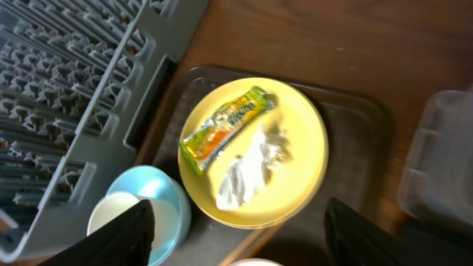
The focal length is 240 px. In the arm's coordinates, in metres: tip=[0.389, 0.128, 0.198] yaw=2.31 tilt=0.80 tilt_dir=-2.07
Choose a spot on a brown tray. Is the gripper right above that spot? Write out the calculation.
Brown tray: pixel (217, 244)
Spot straight below the gripper: (289, 213)
Error right in the picture ≈ -0.092 m
Error up in the picture ≈ -0.037 m
Picture right, in the arm's axes = (cos(yaw), sin(yaw)) = (cos(2.31), sin(2.31)) = (-0.674, 0.739)
Picture up, in the arm's axes = (-sin(yaw), cos(yaw)) = (-0.739, -0.674)
Move = error right × picture right + error up × picture up = -0.092 × (-0.674, 0.739) + (-0.037) × (-0.739, -0.674) = (0.089, -0.043) m
Target = tip + move = (0.389, 0.128) + (0.089, -0.043) = (0.478, 0.085) m
Distance to move = √(0.089² + (-0.043)²) = 0.099 m
Lined up (within 0.02 m)? 0.099 ≥ 0.02, so no
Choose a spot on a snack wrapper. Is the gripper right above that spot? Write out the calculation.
Snack wrapper: pixel (202, 145)
Spot straight below the gripper: (289, 213)
Error right in the picture ≈ -0.106 m
Error up in the picture ≈ 0.084 m
Picture right, in the arm's axes = (cos(yaw), sin(yaw)) = (cos(2.31), sin(2.31)) = (-0.674, 0.739)
Picture up, in the arm's axes = (-sin(yaw), cos(yaw)) = (-0.739, -0.674)
Move = error right × picture right + error up × picture up = -0.106 × (-0.674, 0.739) + 0.084 × (-0.739, -0.674) = (0.009, -0.135) m
Target = tip + move = (0.389, 0.128) + (0.009, -0.135) = (0.398, -0.007) m
Distance to move = √(0.009² + (-0.135)²) = 0.135 m
Lined up (within 0.02 m)? 0.135 ≥ 0.02, so no
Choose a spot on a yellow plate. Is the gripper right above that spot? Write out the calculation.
Yellow plate: pixel (293, 185)
Spot straight below the gripper: (289, 213)
Error right in the picture ≈ 0.005 m
Error up in the picture ≈ 0.031 m
Picture right, in the arm's axes = (cos(yaw), sin(yaw)) = (cos(2.31), sin(2.31)) = (-0.674, 0.739)
Picture up, in the arm's axes = (-sin(yaw), cos(yaw)) = (-0.739, -0.674)
Move = error right × picture right + error up × picture up = 0.005 × (-0.674, 0.739) + 0.031 × (-0.739, -0.674) = (-0.026, -0.017) m
Target = tip + move = (0.389, 0.128) + (-0.026, -0.017) = (0.363, 0.111) m
Distance to move = √((-0.026)² + (-0.017)²) = 0.031 m
Lined up (within 0.02 m)? 0.031 ≥ 0.02, so no
